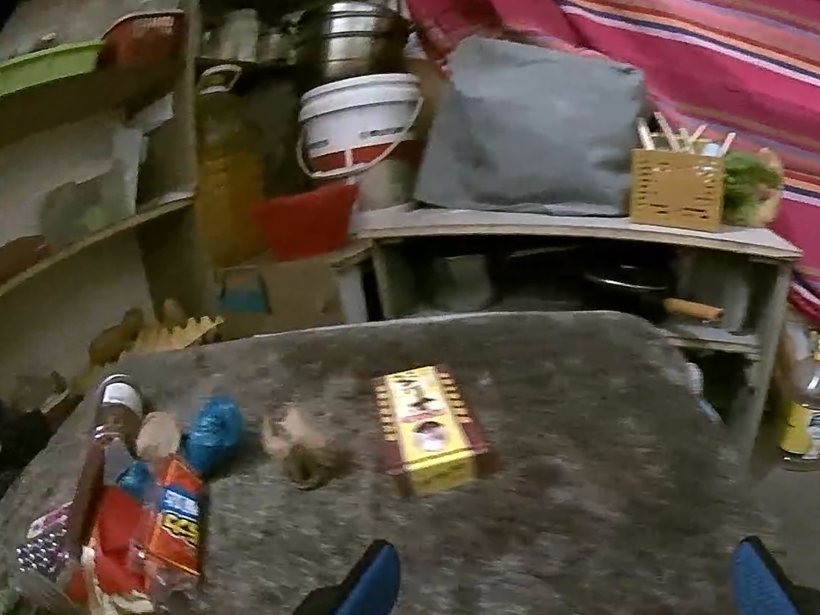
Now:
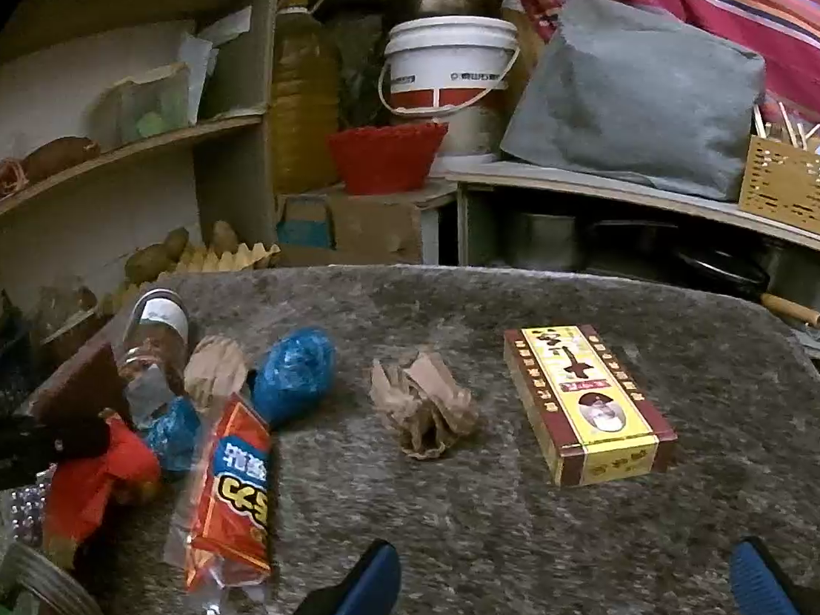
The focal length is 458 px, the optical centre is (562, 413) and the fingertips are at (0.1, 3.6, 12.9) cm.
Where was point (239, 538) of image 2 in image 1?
[176, 554]
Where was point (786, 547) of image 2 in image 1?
[582, 532]
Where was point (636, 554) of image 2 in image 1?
[446, 545]
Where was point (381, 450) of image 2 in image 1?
[278, 485]
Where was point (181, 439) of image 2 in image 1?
[138, 490]
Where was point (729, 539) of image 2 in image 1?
[528, 529]
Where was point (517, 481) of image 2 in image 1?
[368, 497]
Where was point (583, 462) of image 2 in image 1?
[410, 478]
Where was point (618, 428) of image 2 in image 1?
[441, 447]
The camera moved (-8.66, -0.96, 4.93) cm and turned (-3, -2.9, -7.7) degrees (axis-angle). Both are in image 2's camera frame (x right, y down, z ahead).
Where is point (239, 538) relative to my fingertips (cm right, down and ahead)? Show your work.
Same point in image 1: (176, 554)
Lens distortion: too large to triangulate
Depth ≈ 14.1 cm
Right of the camera ≈ -12.7 cm
Down from the camera ≈ 4.9 cm
From the fingertips = (right, down, depth) - fingertips = (-12.7, 4.9, 14.1) - (0.1, 3.6, 12.9) = (-12.8, 1.3, 1.2) cm
Would closing now pinch that exact spot? no
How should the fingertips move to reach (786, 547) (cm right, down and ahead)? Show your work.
Same point in image 1: (582, 532)
Lens distortion: too large to triangulate
Depth ≈ 18.3 cm
Right of the camera ≈ 10.1 cm
Down from the camera ≈ 6.1 cm
From the fingertips = (right, down, depth) - fingertips = (10.1, 6.1, 18.3) - (0.1, 3.6, 12.9) = (10.0, 2.5, 5.4) cm
Would closing now pinch that exact spot? no
